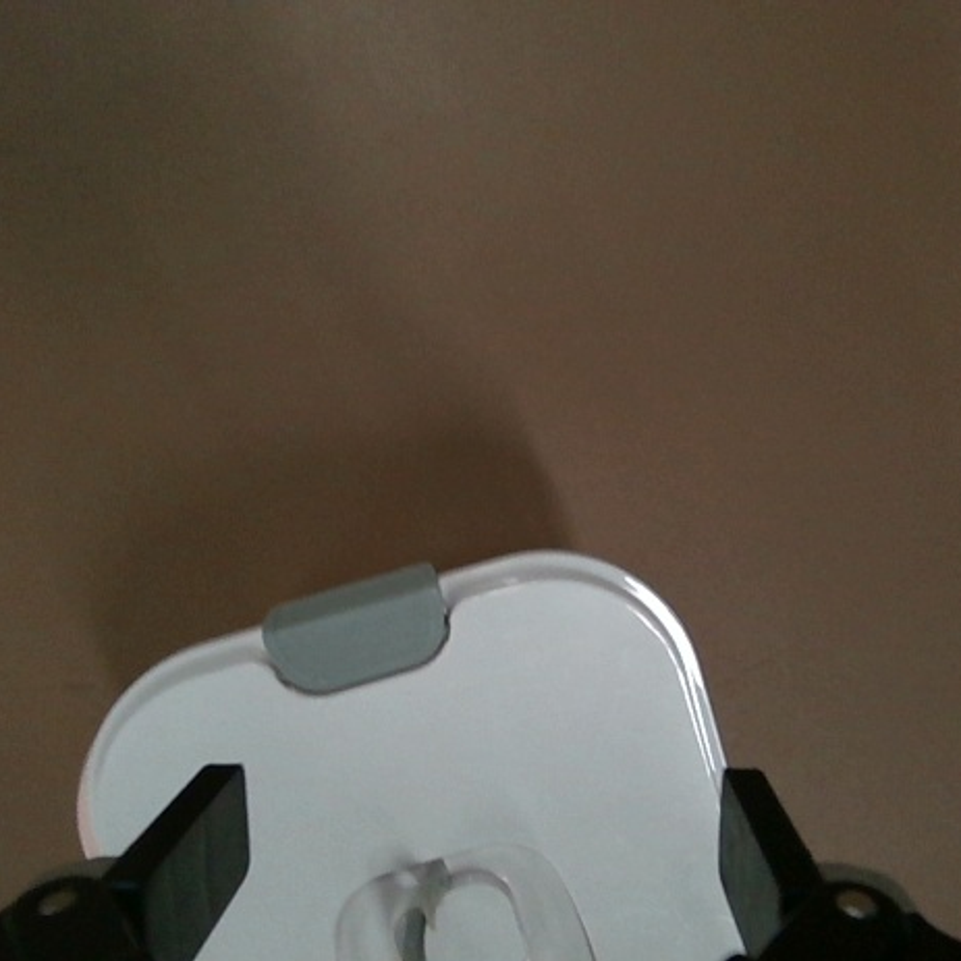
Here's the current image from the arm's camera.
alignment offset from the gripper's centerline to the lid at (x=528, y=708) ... Right 0.008 metres; down 0.025 metres.
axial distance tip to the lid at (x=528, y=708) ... 0.133 metres.
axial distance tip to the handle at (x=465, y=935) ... 0.137 metres.
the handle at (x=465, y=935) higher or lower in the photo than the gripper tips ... Lower.
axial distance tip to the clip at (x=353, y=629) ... 0.123 metres.
